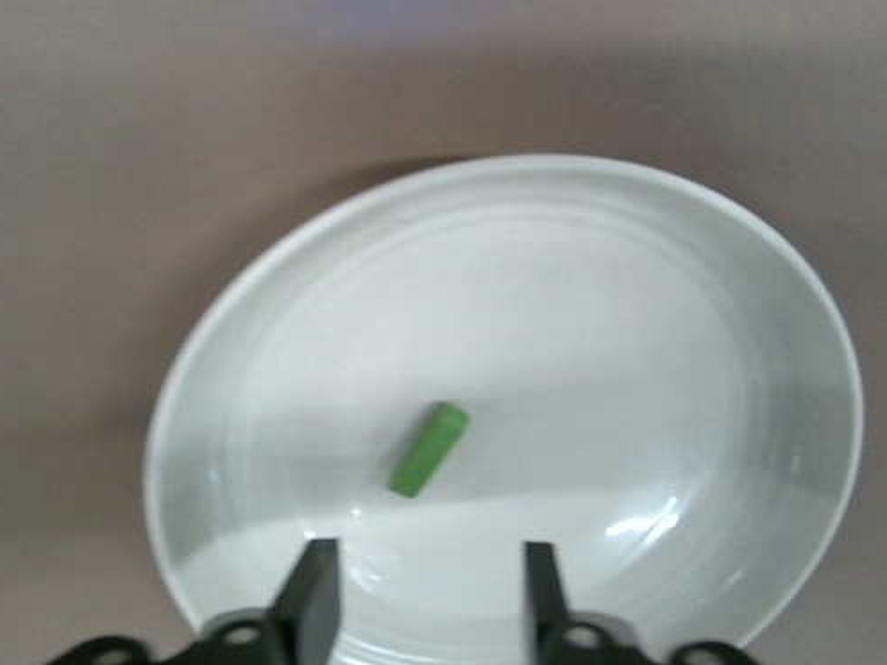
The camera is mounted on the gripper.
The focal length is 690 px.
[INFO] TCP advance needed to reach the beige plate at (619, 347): 4 centimeters.
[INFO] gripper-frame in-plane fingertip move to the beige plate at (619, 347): 5 centimeters to the right, 5 centimeters up.
